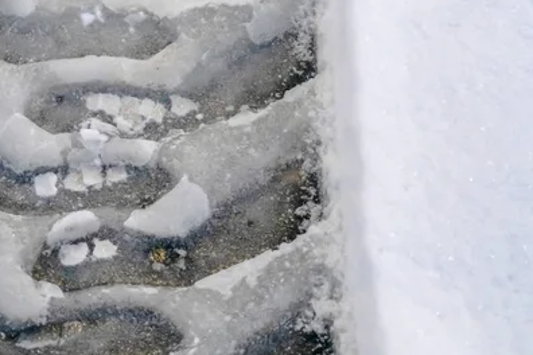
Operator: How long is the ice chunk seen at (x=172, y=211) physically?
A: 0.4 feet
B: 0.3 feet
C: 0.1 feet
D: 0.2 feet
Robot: B: 0.3 feet
